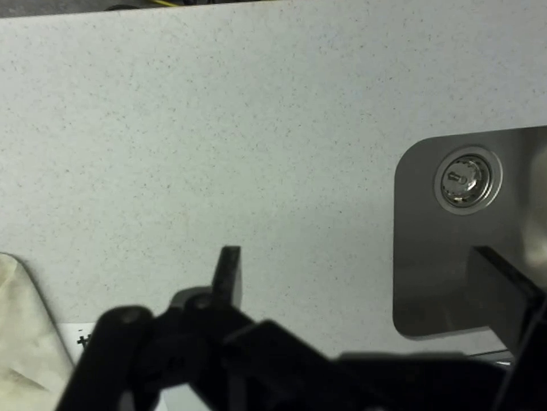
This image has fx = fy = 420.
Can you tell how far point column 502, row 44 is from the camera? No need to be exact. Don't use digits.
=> forty-five centimetres
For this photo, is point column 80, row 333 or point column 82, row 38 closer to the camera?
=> point column 82, row 38
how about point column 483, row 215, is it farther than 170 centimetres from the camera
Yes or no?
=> no
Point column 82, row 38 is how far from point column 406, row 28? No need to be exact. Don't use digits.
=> thirty-two centimetres
